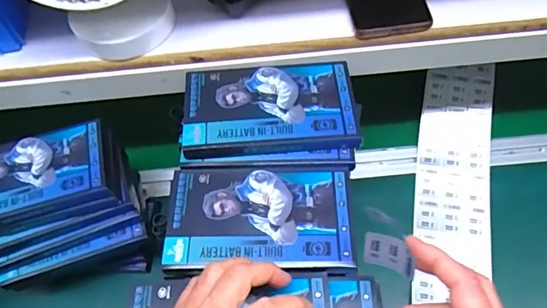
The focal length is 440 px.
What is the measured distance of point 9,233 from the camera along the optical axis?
1.490ft

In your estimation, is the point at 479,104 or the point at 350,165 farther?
the point at 479,104

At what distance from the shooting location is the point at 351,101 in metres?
0.422

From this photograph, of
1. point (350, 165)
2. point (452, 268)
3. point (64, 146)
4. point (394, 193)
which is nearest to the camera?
point (452, 268)

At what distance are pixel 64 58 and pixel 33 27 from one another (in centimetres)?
4.3

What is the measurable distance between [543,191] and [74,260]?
600mm

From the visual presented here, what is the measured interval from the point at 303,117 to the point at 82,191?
238 mm

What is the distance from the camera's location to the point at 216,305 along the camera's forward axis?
0.295 meters

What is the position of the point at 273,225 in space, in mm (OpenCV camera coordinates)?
(0, 62, 383)

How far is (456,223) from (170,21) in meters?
0.424

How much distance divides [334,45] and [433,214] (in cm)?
27.5

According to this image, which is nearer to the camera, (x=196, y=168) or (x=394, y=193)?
(x=196, y=168)

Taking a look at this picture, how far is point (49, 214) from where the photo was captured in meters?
0.457

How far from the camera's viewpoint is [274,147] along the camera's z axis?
407 millimetres

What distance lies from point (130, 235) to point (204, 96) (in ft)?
0.632

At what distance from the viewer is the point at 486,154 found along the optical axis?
1.956ft

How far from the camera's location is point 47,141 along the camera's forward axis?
485 millimetres

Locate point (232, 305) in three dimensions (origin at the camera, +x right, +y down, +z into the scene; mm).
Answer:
(-28, 103, 298)

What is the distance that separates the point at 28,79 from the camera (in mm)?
446

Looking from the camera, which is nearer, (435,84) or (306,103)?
(306,103)

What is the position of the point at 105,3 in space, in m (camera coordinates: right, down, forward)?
(-0.138, -0.124, 0.360)

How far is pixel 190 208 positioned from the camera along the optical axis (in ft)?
1.299

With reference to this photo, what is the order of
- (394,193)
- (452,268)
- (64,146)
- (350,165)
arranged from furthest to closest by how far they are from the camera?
(394,193), (64,146), (350,165), (452,268)
